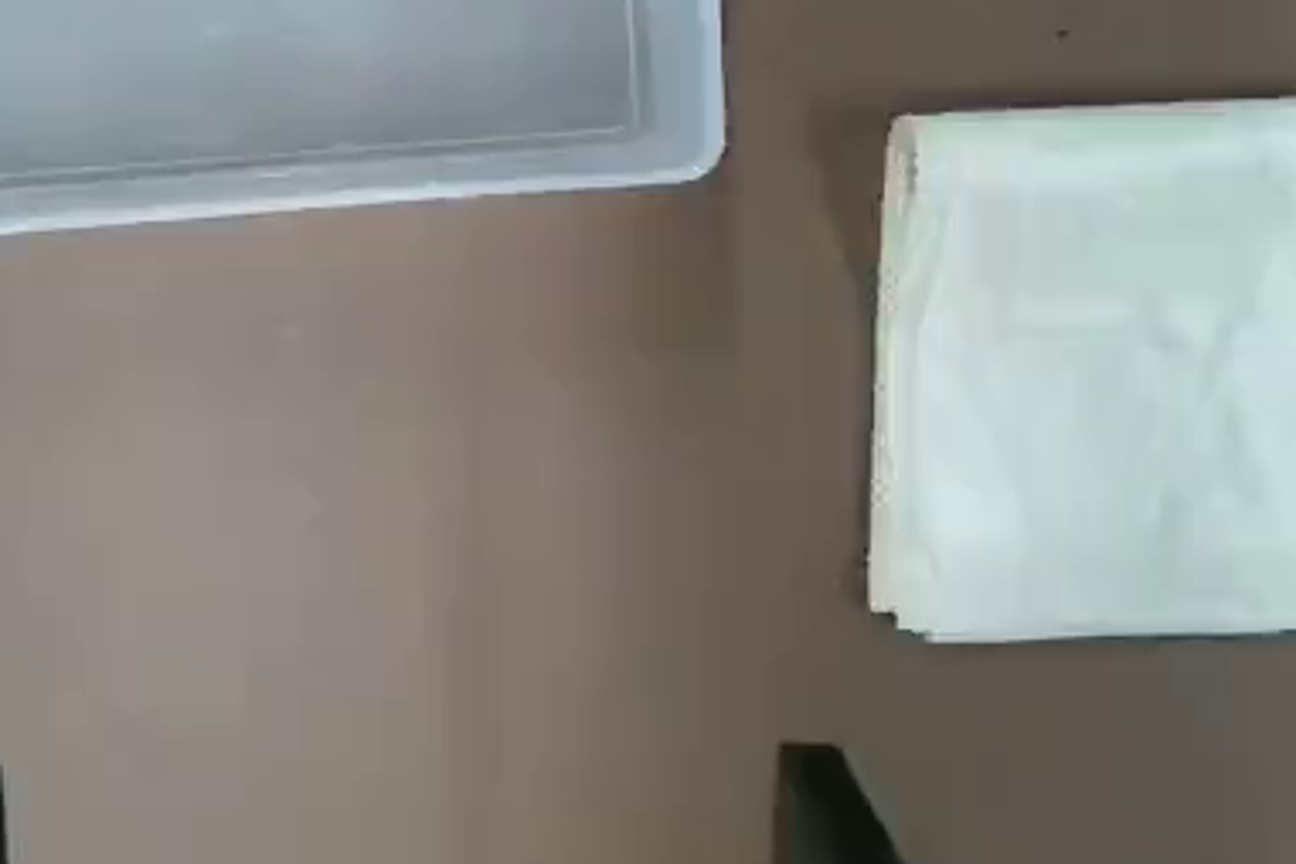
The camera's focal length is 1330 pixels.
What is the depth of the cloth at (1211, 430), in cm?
58.7
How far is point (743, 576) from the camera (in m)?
0.585
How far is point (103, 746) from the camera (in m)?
0.591
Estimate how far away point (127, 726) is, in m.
0.590
